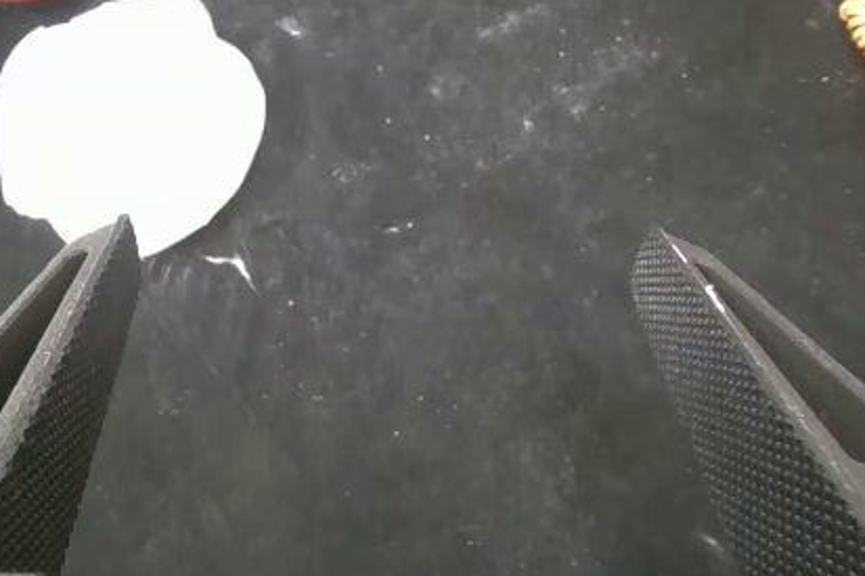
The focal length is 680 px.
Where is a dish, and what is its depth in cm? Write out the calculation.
Location: (130, 122)
Opposite edges: (0, 178), (257, 78)
Size in the image = sqrt((257 - 0)**2 + (178 - 78)**2) = 276 px
Actual size ~ 10.8 cm
Distance = focal length * actual size / size in the image = 680 * 10.8 / 276 = 26.6 cm
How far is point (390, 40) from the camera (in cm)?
26.4
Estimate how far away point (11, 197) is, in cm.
25.5
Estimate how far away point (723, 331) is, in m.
0.097
